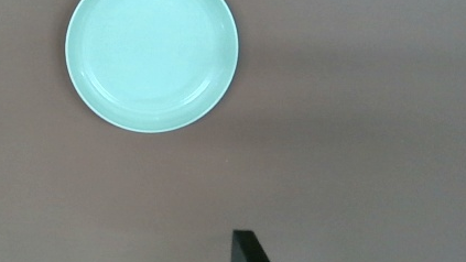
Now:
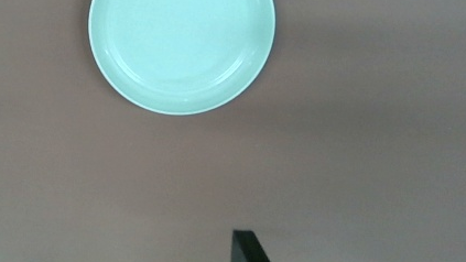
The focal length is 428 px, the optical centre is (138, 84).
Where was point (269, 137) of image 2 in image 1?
[237, 152]
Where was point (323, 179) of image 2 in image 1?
[289, 192]
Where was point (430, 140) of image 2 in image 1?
[385, 152]
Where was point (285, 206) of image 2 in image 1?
[255, 218]
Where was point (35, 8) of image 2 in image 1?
[15, 33]
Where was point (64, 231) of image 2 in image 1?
[44, 248]
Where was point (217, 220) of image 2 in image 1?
[191, 234]
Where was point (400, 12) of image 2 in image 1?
[352, 35]
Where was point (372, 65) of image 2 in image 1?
[330, 83]
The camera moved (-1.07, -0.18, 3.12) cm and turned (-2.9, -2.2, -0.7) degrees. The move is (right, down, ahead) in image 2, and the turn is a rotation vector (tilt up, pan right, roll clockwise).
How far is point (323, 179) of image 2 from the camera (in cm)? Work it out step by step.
Same point in image 1: (289, 192)
Lens distortion: small
Without the rotation = (289, 192) rotated by (2.9, 2.2, 0.7) degrees = (305, 173)
Disparity in x = 305 - 323 = -18 px
Pixels from centre = 305 - 138 = 167 px
Depth = (focal length × move right - pixels from centre × move ahead) / disparity = (428 × (-1.07) - 167 × 3.12) / (-18) = (-457.96 - 521.04) / (-18) = -979 / (-18) = 54.4 cm
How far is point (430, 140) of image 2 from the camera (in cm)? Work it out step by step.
Same point in image 1: (385, 152)
Lens distortion: small
Without the rotation = (385, 152) rotated by (2.9, 2.2, 0.7) degrees = (405, 134)
Disparity in x = 405 - 430 = -25 px
Pixels from centre = 405 - 138 = 267 px
Depth = (focal length × move right - pixels from centre × move ahead) / disparity = (428 × (-1.07) - 267 × 3.12) / (-25) = (-457.96 - 833.04) / (-25) = -1291 / (-25) = 51.6 cm
